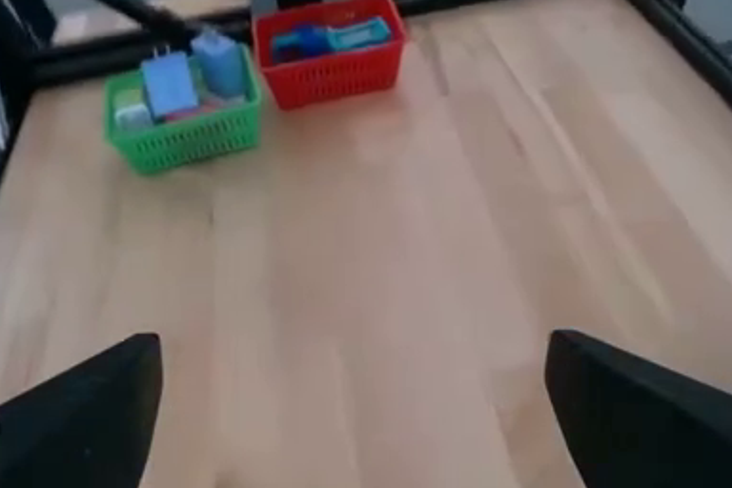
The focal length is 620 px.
Measured side to side, is the blue plug block located at <168, 86> larger than 10 centimeters?
A) Yes
B) No
B

Estimate, in the real 3D scene, the distance from the blue plug block located at <168, 86> to the green tray located at <174, 143>.
A) 3.2 centimeters
B) 5.5 centimeters
B

